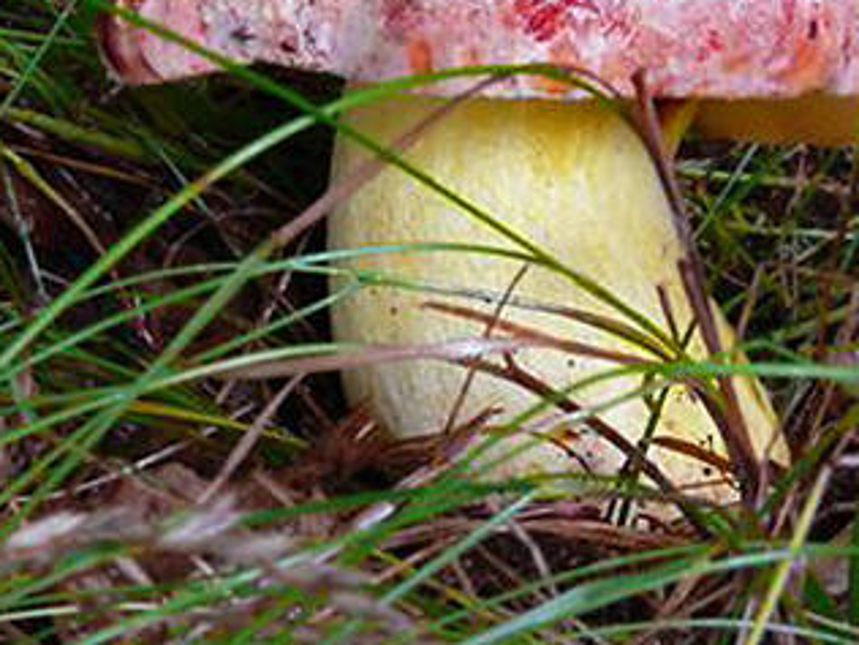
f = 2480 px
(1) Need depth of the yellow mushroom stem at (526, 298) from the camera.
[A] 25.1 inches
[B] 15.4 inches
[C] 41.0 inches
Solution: B
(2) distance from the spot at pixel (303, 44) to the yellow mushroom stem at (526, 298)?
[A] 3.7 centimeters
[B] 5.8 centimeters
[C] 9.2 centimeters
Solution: B
